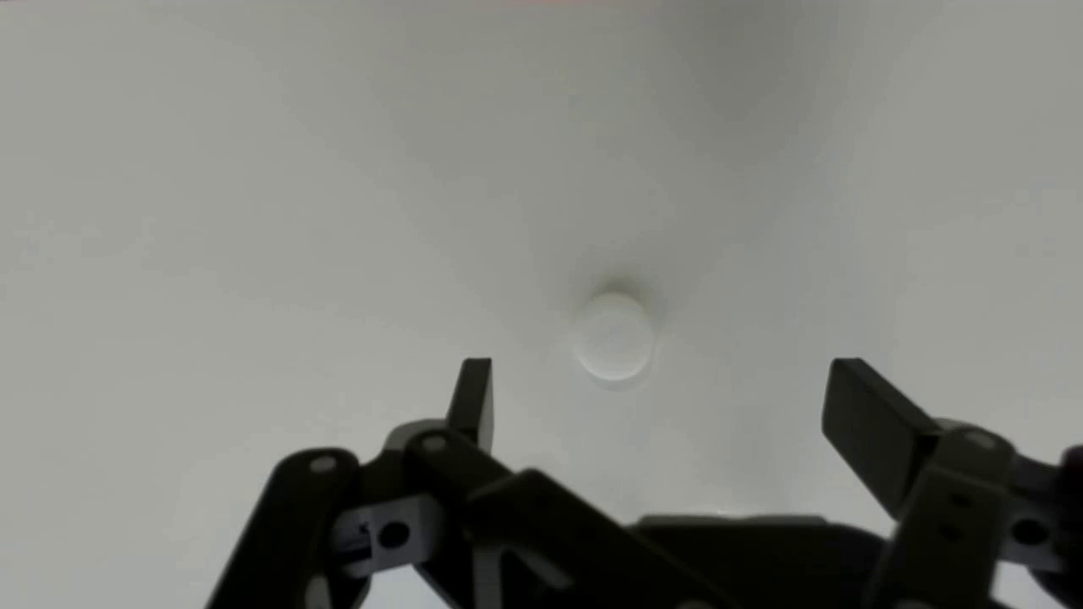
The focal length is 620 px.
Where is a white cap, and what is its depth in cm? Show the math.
Pixel: (614, 337)
Edge pixels: (609, 380), (617, 292)
Apparent span = √((617 − 609)² + (380 − 292)²) = 88 px
True span ≈ 3.2 cm
Distance from the camera = focal length × true span ÷ apparent span = 620 × 3.2 ÷ 88 = 22.5 cm
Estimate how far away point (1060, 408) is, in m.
0.20
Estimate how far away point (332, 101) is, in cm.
20.2
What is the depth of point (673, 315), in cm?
20.9
